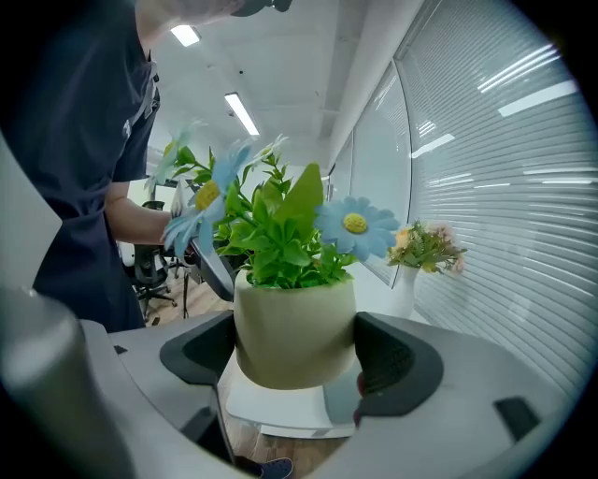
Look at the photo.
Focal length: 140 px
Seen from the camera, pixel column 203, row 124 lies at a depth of 2096 millimeters.
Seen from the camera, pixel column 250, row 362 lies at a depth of 80 millimeters.
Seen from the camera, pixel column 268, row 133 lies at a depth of 2878 millimeters.
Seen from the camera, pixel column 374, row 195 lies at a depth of 984 millimeters.
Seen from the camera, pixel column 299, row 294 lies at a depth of 77 millimeters.
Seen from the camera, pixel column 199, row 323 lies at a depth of 71 millimeters.
